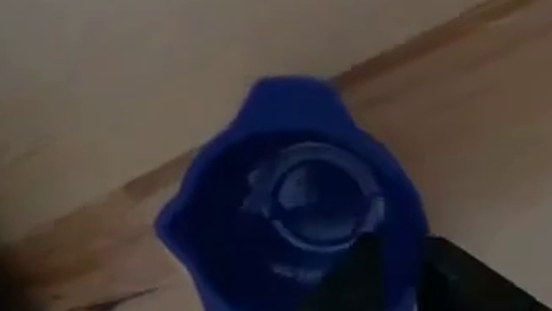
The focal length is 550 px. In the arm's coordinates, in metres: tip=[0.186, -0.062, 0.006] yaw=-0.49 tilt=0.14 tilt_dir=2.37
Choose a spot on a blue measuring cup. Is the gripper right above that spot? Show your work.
Blue measuring cup: at (292, 203)
Spot straight below the gripper: (409, 217)
Offset right in the image: about -0.027 m
Offset up in the image: about 0.005 m
Image right, in the arm's axes = (cos(yaw), sin(yaw)) = (cos(-0.49), sin(-0.49)) = (0.882, -0.471)
Image up, in the arm's axes = (-sin(yaw), cos(yaw)) = (0.471, 0.882)
Move = offset right * image right + offset up * image up = -0.027 * (0.882, -0.471) + 0.005 * (0.471, 0.882) = (-0.021, 0.017) m
New position = tip + move = (0.186, -0.062) + (-0.021, 0.017) = (0.165, -0.045) m
Length of the move = sqrt((-0.021)^2 + 0.017^2) = 0.027 m
Lined up (within 0.02 m)? 0.027 >= 0.02, so no
